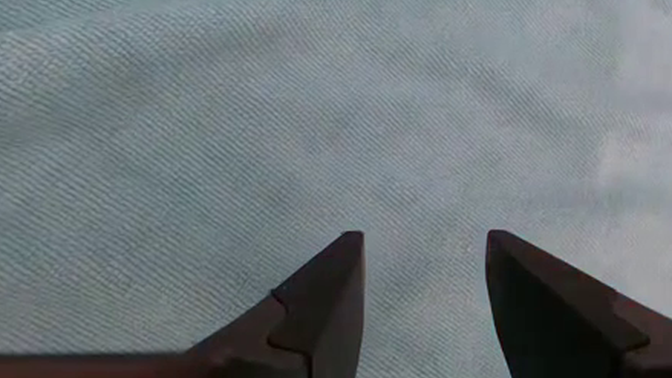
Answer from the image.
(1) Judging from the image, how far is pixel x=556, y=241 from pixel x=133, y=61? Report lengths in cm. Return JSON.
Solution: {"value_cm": 13.0}
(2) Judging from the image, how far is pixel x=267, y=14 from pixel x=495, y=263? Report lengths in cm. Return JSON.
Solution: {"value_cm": 8.3}
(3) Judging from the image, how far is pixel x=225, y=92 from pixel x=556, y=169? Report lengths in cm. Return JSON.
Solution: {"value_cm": 10.4}
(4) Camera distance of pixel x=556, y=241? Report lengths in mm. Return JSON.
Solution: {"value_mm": 153}
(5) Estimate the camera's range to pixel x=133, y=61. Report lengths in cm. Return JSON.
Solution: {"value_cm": 11.7}
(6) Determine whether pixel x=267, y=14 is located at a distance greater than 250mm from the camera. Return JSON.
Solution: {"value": false}
